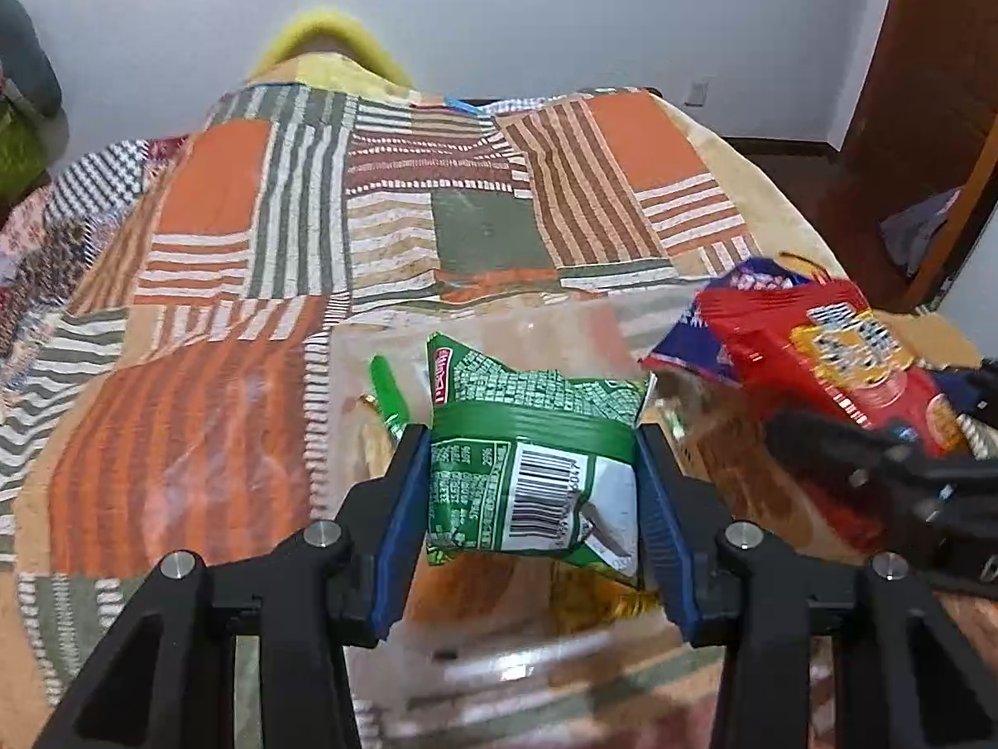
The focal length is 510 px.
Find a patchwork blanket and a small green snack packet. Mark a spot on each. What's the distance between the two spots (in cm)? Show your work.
Patchwork blanket: pixel (132, 402), depth ≈ 23.3 cm
Small green snack packet: pixel (533, 454), depth ≈ 9.7 cm
Offset in the image plane ≈ 24.7 cm
Depth offset = 23.3 - 9.7 = 13.6 cm
Straight-line distance = sqrt(offset in the image plane^2 + depth offset^2) = sqrt(24.7^2 + 13.6^2) = 28.2 cm
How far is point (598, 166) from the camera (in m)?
0.596
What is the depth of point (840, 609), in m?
0.059
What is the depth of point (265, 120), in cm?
54.1
